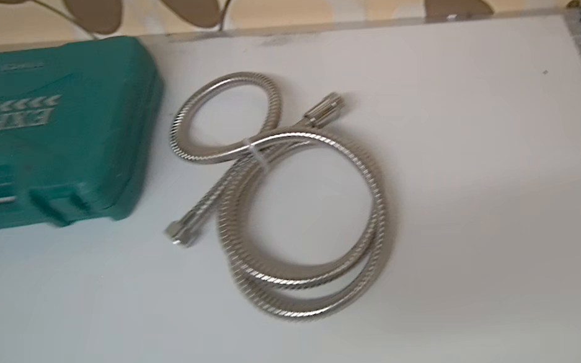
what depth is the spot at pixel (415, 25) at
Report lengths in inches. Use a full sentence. Along the camera's viewing axis, the spot at pixel (415, 25) is 21.2 in out.
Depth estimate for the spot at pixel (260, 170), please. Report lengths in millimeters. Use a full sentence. The spot at pixel (260, 170) appears at a camera distance of 427 mm.
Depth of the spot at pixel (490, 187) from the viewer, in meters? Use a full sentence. Relative to the camera, the spot at pixel (490, 187) sits at a depth of 0.382 m.
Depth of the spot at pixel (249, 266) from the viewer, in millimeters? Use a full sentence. The spot at pixel (249, 266) is at a depth of 376 mm.
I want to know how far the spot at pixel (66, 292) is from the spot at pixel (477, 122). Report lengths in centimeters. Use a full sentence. Between the spot at pixel (66, 292) and the spot at pixel (477, 122), the distance is 42.2 cm.
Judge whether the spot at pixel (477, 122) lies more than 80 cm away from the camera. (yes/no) no
